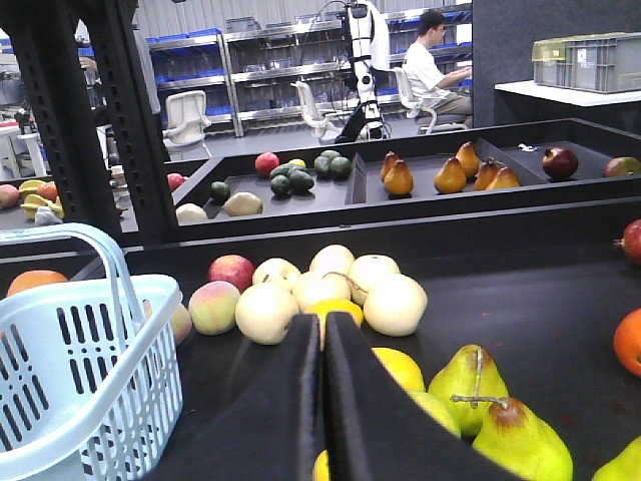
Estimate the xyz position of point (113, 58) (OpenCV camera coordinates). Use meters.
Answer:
(-0.338, -0.278, 0.827)

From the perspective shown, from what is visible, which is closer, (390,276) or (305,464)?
(305,464)

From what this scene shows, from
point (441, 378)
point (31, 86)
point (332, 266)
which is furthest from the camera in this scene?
point (31, 86)

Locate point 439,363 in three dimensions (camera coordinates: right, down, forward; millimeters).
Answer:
(144, 163, 590)

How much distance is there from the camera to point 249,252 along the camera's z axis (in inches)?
35.15

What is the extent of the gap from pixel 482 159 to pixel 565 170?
1.130 feet

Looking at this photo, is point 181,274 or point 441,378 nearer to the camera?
point 441,378

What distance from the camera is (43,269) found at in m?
0.931

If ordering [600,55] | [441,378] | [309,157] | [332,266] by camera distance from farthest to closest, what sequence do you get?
[600,55] > [309,157] > [332,266] > [441,378]

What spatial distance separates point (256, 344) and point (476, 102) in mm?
2761

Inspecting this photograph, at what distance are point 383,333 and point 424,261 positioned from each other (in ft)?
0.857

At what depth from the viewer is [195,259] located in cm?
90.2

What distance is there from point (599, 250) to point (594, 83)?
63.40 inches

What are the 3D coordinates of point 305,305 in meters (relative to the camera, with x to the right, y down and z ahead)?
(-0.017, 0.108, 0.677)

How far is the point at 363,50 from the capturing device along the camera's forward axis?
2335 millimetres

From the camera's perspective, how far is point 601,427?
46.9 cm

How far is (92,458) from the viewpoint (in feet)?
1.171

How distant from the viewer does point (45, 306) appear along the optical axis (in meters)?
0.557

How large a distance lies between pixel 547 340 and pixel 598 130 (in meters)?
1.029

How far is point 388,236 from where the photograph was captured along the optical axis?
0.873 meters

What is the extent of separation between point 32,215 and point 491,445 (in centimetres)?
146.6

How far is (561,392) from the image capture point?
1.704 ft

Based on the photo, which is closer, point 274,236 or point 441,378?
point 441,378
